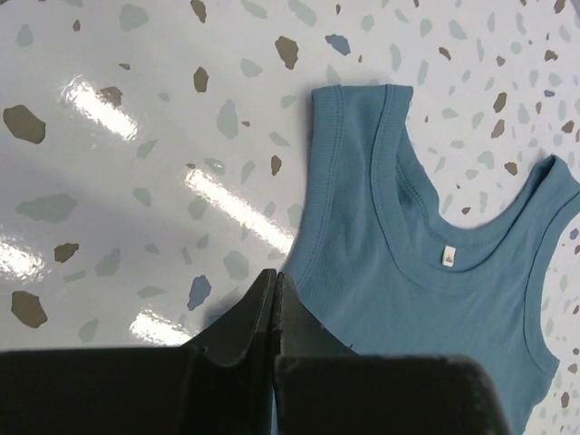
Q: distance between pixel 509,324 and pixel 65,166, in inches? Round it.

15 in

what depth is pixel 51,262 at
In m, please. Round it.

0.18 m

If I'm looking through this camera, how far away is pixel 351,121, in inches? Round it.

9 in

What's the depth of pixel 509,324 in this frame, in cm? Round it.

35 cm

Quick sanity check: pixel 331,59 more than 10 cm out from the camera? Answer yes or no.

Yes

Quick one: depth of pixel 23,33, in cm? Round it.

16 cm

